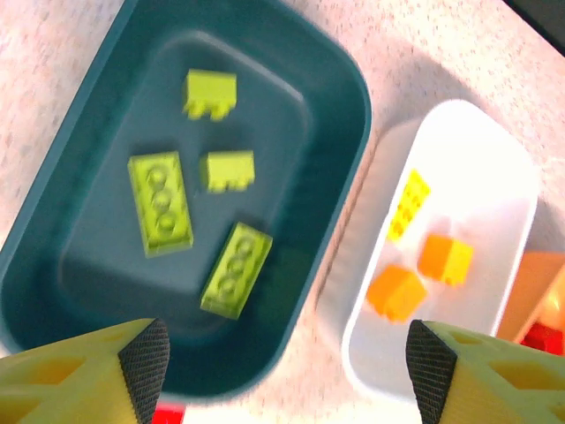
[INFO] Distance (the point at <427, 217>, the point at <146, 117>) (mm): 278
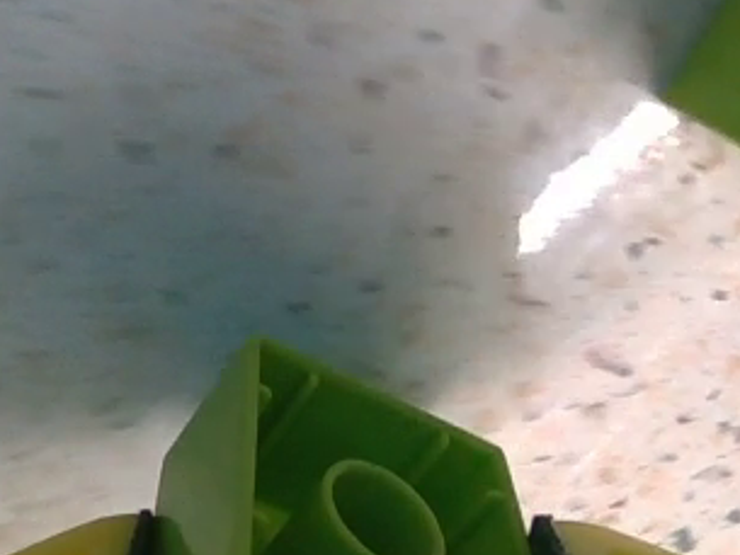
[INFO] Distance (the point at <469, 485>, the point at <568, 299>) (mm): 26
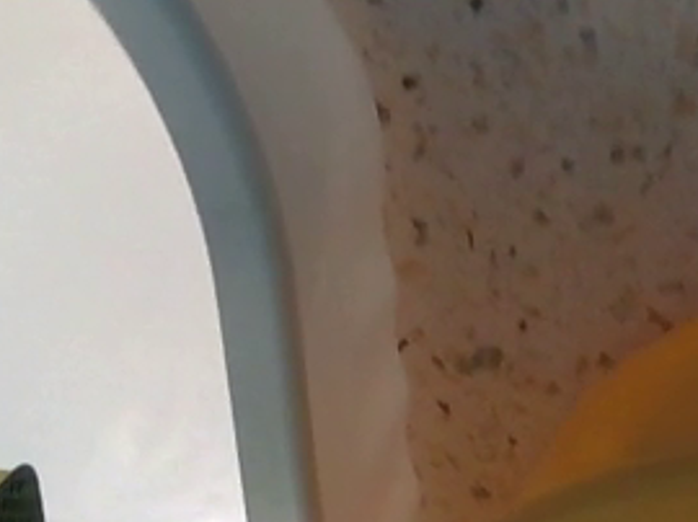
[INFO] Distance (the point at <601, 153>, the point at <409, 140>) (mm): 26
